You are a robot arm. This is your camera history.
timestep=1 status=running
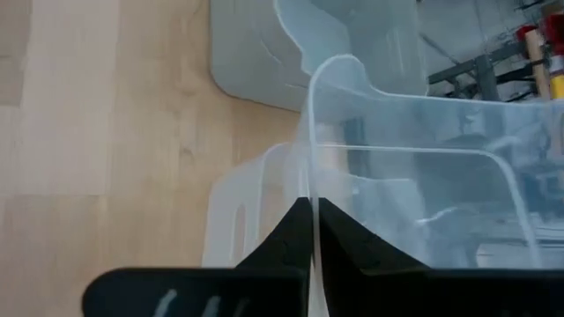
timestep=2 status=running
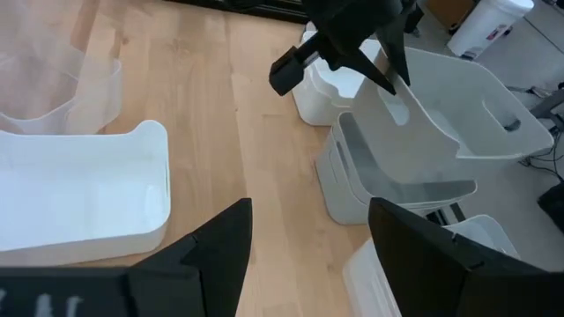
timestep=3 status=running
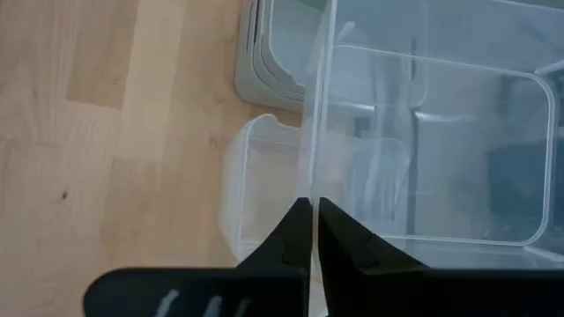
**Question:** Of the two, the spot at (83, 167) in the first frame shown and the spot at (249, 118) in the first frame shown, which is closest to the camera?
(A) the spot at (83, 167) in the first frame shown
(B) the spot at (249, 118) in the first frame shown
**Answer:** A

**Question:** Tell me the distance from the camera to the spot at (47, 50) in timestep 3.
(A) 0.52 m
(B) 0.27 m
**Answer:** B

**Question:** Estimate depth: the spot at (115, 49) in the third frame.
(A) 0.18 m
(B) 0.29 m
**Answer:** B

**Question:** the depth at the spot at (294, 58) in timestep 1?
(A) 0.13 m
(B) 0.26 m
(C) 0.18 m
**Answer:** C

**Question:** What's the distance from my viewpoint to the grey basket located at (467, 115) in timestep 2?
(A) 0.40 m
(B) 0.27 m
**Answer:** A

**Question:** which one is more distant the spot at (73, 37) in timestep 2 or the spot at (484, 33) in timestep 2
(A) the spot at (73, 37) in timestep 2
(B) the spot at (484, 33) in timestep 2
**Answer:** B

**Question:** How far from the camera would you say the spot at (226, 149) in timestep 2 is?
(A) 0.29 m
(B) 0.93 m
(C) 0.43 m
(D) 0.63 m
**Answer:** C

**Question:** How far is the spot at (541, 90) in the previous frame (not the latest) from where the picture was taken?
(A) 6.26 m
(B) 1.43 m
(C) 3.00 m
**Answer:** C

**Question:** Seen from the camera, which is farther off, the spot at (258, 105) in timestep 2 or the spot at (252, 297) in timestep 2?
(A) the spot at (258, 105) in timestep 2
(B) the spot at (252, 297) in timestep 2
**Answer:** A

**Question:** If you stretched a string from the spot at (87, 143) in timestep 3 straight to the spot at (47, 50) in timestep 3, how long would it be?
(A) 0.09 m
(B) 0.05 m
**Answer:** A

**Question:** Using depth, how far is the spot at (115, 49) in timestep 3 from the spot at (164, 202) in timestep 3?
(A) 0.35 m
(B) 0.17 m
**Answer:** B

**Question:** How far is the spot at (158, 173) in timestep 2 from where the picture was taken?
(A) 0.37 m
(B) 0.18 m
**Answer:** A

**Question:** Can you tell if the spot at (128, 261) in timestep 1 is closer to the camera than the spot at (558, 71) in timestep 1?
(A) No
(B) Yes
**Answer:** B

